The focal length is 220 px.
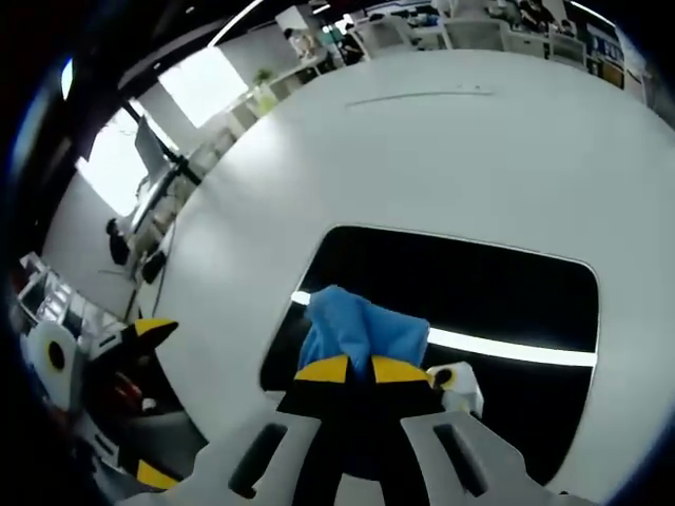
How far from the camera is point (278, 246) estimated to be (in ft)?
0.739

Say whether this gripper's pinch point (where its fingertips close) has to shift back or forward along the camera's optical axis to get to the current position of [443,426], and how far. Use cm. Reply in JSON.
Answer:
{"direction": "back", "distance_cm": 7.6}

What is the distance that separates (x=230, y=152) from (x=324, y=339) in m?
0.694

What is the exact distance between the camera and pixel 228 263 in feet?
0.823

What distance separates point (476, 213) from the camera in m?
0.155

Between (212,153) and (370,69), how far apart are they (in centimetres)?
425.3

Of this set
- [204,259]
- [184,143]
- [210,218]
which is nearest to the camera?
[204,259]

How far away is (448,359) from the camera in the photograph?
11.0cm

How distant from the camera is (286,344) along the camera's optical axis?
15.8cm

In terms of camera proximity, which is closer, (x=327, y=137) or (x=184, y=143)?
(x=327, y=137)

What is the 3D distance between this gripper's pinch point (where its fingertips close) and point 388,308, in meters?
0.030

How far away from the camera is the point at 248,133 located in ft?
2.012

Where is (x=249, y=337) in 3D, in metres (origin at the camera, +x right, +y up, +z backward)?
(-0.091, -0.073, -0.180)

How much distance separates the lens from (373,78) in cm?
45.8

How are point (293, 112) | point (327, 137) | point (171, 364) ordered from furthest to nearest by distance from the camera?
1. point (293, 112)
2. point (327, 137)
3. point (171, 364)

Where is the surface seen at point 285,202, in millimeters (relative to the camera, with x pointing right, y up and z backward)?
(-80, 69, -263)

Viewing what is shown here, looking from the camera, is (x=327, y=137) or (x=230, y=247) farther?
(x=327, y=137)

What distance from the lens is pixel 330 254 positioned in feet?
0.605

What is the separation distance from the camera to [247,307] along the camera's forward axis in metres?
0.199

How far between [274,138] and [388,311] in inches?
18.81

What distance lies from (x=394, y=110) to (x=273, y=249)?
286 millimetres

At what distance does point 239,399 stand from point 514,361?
21.0cm

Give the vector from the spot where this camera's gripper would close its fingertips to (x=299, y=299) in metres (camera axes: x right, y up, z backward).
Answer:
(-0.052, 0.022, -0.046)

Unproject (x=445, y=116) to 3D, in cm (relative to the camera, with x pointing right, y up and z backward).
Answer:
(13.3, 19.6, -24.1)

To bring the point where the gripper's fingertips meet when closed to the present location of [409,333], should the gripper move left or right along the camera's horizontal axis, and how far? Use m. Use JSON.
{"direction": "right", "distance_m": 0.021}

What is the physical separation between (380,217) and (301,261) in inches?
3.20
